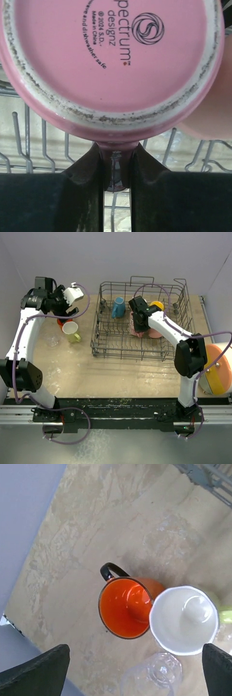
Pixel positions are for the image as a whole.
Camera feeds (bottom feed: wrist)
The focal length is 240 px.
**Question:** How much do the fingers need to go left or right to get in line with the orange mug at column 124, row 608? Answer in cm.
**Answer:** Roughly 2.9 centimeters left for the orange mug at column 124, row 608.

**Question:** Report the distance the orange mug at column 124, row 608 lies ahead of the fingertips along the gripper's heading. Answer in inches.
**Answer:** Still 7.0 inches.

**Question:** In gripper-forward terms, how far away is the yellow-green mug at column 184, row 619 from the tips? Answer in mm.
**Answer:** Approximately 123 millimeters.

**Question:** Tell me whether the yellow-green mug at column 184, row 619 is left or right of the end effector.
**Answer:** Right, I think.

